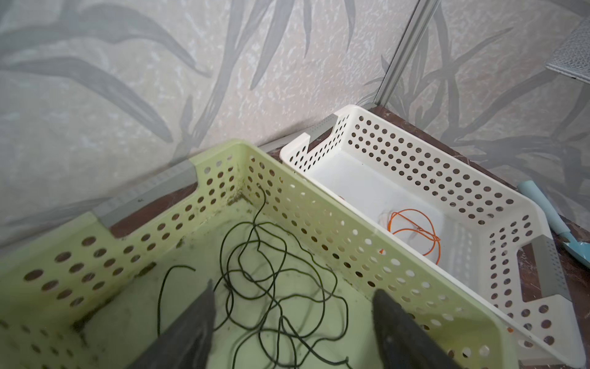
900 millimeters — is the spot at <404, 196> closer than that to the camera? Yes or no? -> Yes
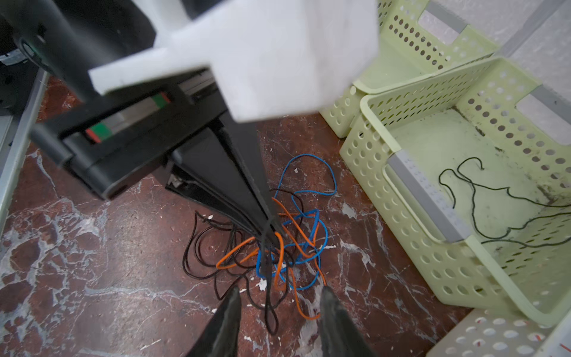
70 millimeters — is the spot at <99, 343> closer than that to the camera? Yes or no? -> No
